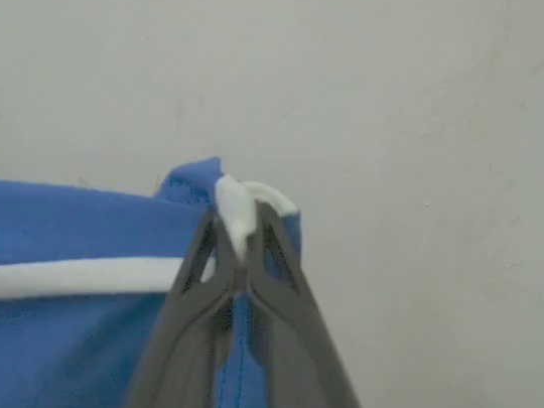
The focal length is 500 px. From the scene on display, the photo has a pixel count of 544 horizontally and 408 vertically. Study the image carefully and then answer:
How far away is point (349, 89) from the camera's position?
0.374m

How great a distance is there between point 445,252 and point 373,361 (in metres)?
0.140

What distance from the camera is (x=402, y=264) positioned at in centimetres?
44.1

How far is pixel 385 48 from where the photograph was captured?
1.178 ft

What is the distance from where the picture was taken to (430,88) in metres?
0.368

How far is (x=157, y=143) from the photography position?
1.343 ft

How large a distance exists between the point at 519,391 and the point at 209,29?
0.441 m

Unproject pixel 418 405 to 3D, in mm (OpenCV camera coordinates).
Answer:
(145, 201, 527)

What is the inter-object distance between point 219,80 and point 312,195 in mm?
123

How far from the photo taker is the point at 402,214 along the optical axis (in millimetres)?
416

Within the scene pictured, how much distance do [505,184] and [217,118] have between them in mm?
231

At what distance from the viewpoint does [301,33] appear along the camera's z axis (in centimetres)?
36.0

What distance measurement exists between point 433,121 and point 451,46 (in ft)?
0.185

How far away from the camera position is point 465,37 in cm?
35.1

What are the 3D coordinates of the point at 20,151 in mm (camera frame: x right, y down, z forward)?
(-226, -46, 429)

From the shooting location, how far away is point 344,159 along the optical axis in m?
0.399

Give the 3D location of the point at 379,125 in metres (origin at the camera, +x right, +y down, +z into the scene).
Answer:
(0.082, -0.061, 0.384)

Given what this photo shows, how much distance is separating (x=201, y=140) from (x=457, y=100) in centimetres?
20.0
